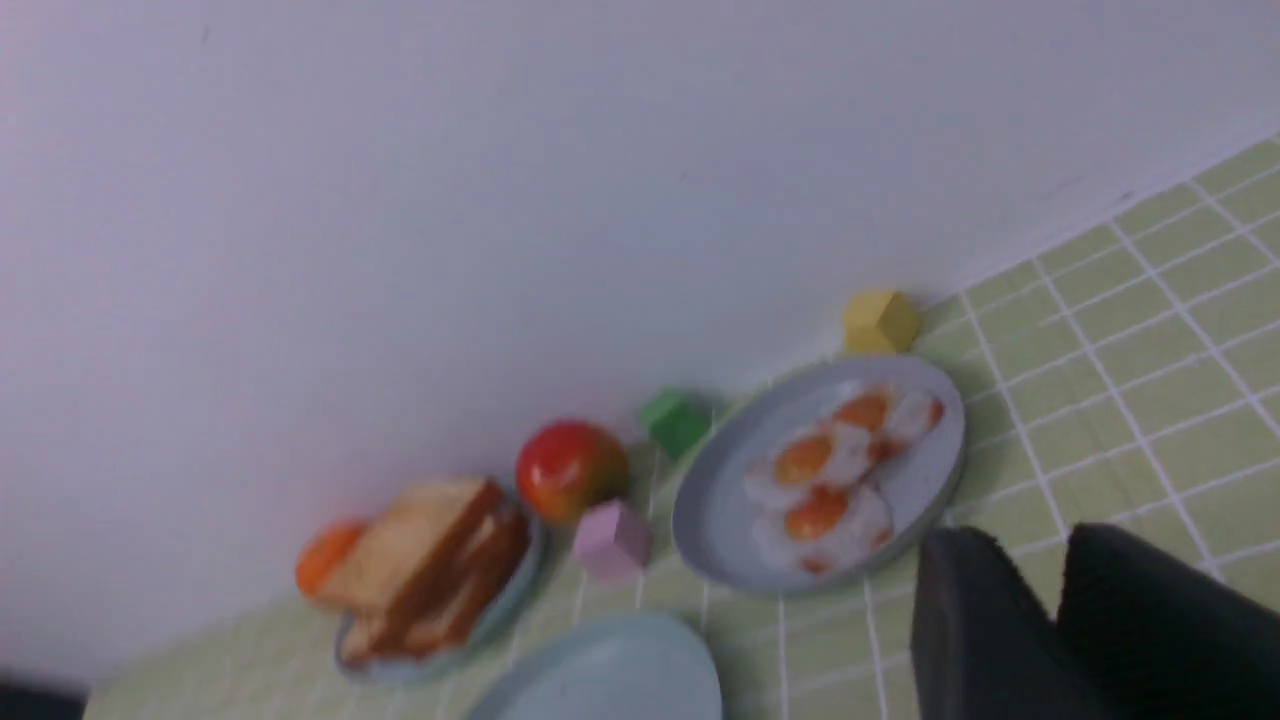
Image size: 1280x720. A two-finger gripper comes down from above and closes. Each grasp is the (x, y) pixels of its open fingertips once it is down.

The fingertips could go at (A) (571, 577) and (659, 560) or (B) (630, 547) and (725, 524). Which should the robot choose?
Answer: A

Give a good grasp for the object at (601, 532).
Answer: [[576, 581], [662, 540]]

